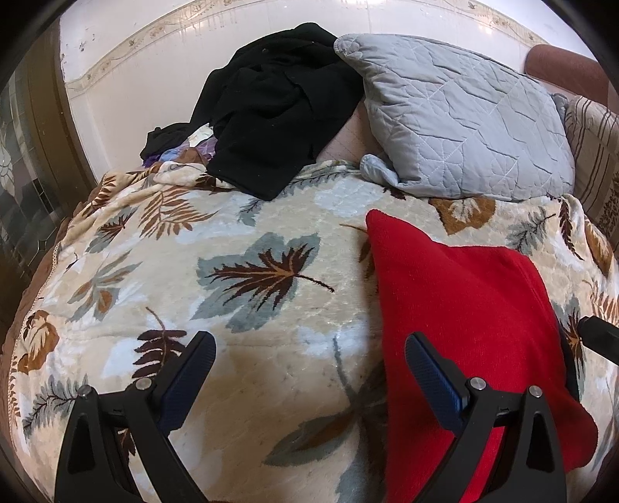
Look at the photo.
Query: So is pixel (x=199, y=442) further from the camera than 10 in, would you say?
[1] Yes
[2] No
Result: [2] No
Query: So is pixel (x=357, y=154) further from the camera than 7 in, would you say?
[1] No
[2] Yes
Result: [2] Yes
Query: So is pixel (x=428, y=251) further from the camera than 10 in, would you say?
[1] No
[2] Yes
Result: [1] No
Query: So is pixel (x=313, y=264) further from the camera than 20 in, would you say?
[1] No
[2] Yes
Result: [1] No
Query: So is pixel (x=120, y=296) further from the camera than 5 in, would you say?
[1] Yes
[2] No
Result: [1] Yes
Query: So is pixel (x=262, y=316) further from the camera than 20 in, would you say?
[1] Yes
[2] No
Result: [2] No
